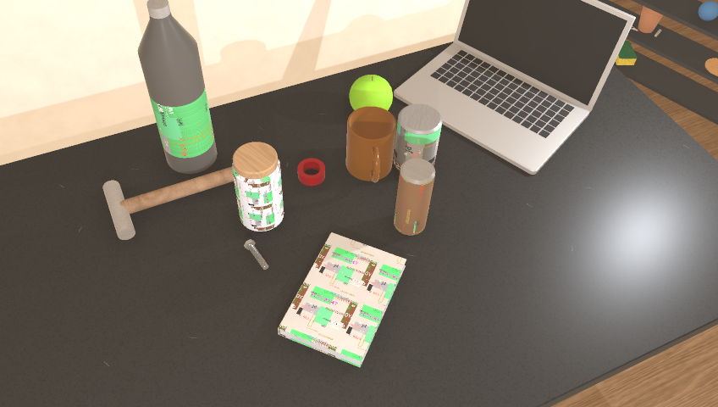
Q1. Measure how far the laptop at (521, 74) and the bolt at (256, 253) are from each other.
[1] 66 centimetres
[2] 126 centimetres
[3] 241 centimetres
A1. [1]

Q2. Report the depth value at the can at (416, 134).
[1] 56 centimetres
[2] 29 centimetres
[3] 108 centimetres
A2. [3]

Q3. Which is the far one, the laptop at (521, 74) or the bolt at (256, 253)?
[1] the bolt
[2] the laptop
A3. [2]

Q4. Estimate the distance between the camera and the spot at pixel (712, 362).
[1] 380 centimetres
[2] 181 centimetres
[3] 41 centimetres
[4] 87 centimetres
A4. [2]

